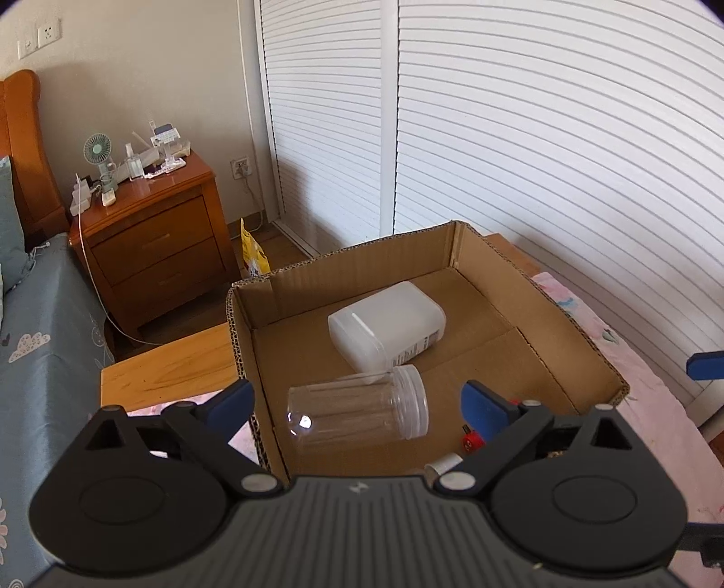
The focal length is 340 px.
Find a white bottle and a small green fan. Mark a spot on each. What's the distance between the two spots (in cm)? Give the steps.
White bottle: pixel (380, 331), depth ~ 26.4 cm
Small green fan: pixel (96, 149), depth ~ 72.9 cm
Difference in the image plane ~ 97.0 cm
Depth difference = 72.9 - 26.4 = 46.5 cm
Straight-line distance = sqrt(difference in the image plane**2 + depth difference**2) = sqrt(97.0**2 + 46.5**2) = 107.6 cm
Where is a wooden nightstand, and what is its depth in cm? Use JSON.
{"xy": [159, 248], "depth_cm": 87.3}
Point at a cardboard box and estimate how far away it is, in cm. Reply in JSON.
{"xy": [509, 338], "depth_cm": 30.2}
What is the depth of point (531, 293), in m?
0.274
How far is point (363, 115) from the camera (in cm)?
72.6
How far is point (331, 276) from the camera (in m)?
0.326
